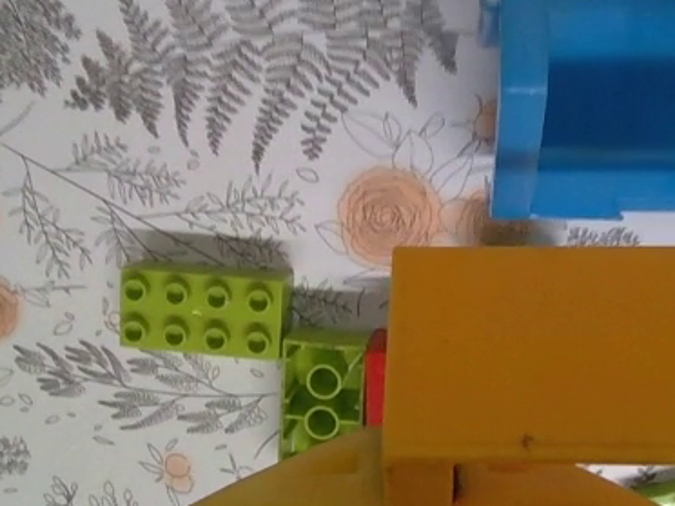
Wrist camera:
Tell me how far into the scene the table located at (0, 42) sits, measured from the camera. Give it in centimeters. Looks like 29.5 cm.
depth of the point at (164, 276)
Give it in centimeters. Around 27.7 cm.
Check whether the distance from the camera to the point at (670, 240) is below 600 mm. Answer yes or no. yes
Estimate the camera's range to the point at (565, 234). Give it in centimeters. 26.7 cm.
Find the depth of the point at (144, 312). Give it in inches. Somewhere near 11.1 in.
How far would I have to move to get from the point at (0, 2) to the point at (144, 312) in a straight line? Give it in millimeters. About 139 mm, straight-line.
